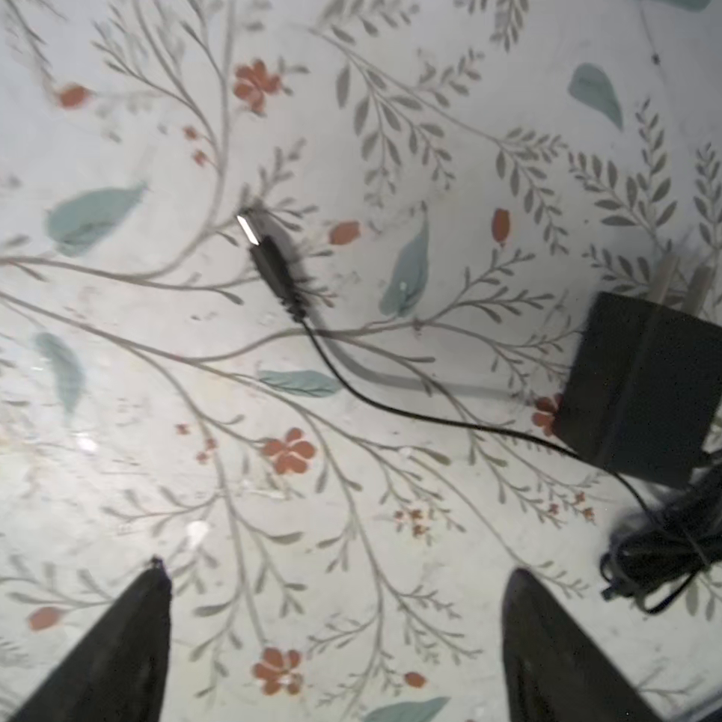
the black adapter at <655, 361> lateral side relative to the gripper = right
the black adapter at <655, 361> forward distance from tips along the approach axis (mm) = 62
